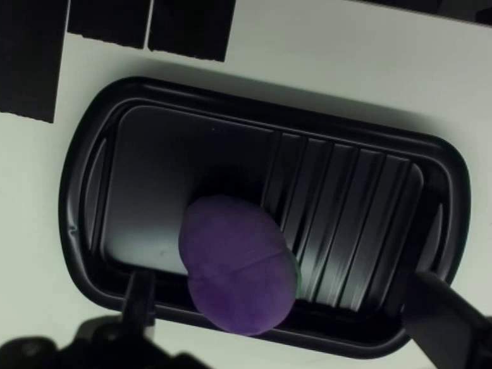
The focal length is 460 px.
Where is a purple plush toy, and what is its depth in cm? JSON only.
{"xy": [233, 249], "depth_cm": 27.3}
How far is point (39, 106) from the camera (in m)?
0.315
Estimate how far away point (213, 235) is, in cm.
27.8
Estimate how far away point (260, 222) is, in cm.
27.8
